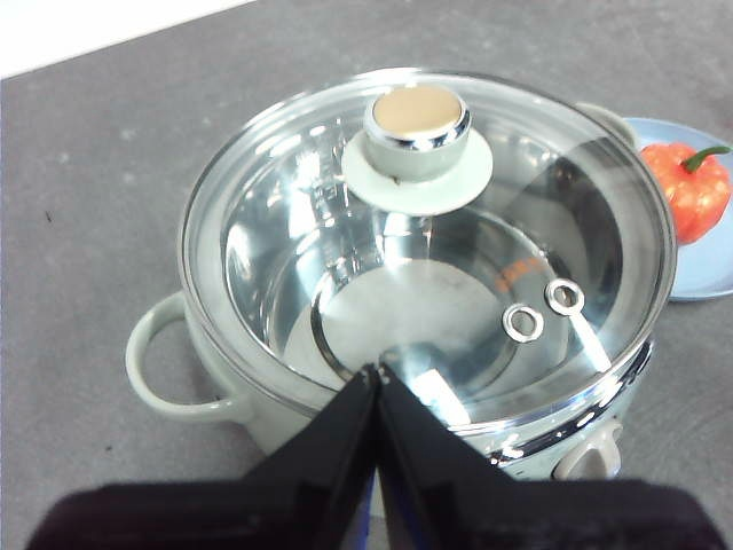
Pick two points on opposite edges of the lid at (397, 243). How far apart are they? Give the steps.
Physical size ~ 23.8 cm
Opposite edges: (183, 225), (673, 268)
Size in pixels = sqrt((673 - 183)**2 + (268 - 225)**2) = 492 px
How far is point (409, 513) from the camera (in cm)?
8.2
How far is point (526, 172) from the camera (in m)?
0.318
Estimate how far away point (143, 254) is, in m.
0.445
